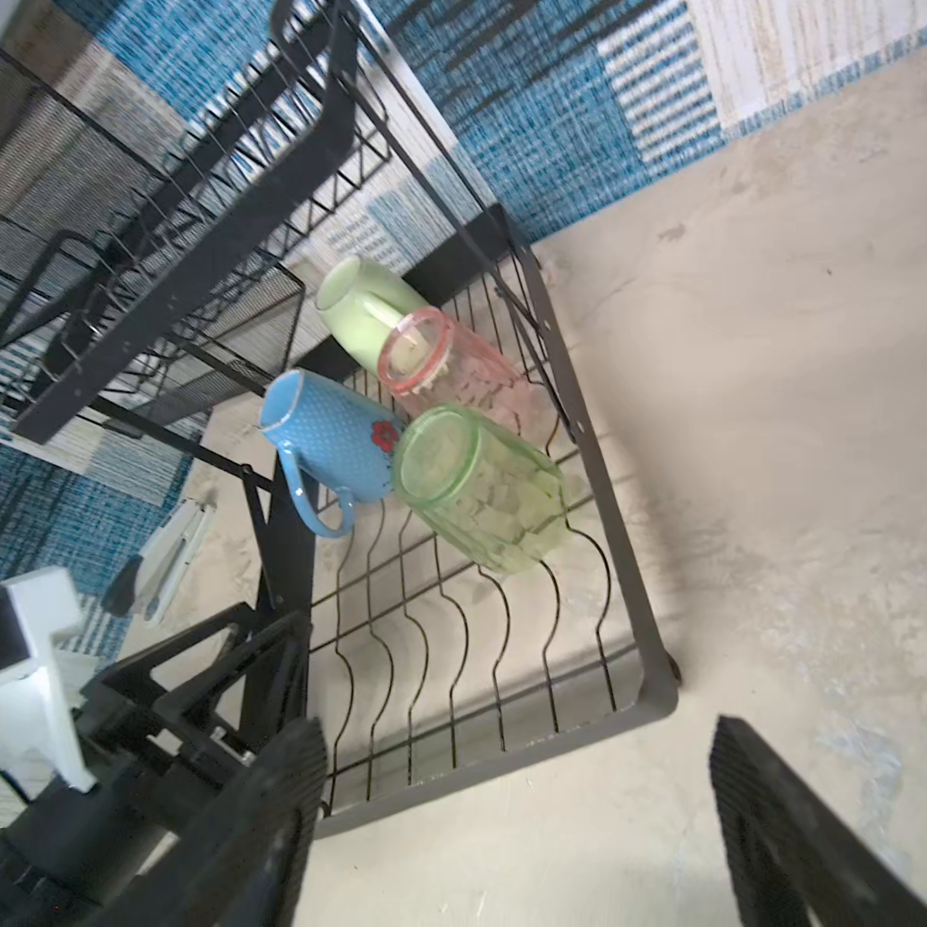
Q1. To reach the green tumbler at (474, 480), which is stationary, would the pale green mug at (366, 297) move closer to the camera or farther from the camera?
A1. Closer

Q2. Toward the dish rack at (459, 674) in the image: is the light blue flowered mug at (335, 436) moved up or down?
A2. Down

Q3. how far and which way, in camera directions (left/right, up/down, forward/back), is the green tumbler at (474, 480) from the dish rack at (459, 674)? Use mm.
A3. Right by 15 mm, then up by 124 mm, then back by 64 mm

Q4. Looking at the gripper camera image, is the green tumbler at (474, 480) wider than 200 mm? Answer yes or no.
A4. No

